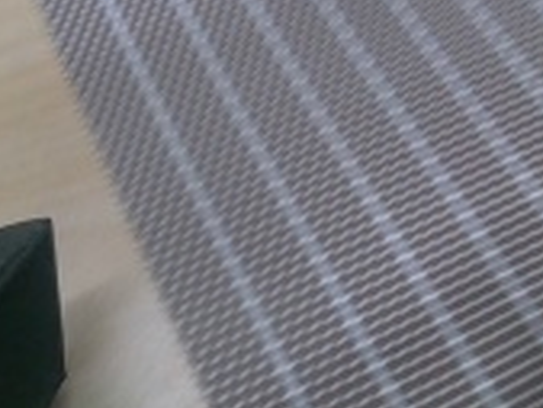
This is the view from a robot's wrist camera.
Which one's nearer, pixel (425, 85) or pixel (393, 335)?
pixel (393, 335)
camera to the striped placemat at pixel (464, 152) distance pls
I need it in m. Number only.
0.122
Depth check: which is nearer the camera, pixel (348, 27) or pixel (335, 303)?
pixel (335, 303)
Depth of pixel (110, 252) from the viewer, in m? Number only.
0.114
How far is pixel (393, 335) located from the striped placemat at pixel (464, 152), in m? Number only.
0.036
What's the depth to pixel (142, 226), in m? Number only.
0.116
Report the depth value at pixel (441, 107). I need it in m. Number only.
0.127
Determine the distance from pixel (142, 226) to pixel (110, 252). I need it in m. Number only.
0.007
